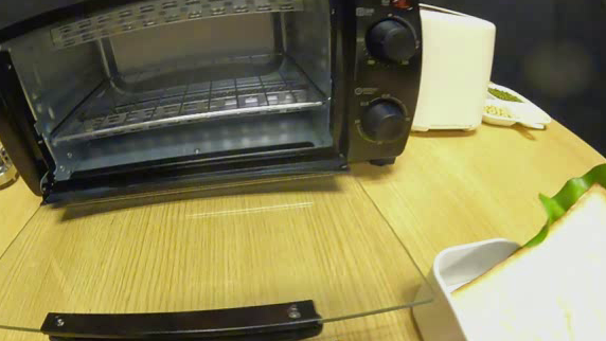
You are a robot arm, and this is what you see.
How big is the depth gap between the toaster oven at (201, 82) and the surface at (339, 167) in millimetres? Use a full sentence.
The toaster oven at (201, 82) sits deeper in the scene than the surface at (339, 167), by 128 millimeters.
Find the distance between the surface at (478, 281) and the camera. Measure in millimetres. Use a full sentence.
The depth of the surface at (478, 281) is 147 millimeters.
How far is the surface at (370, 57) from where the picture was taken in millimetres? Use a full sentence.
Measured from the camera, the surface at (370, 57) is 232 millimeters away.
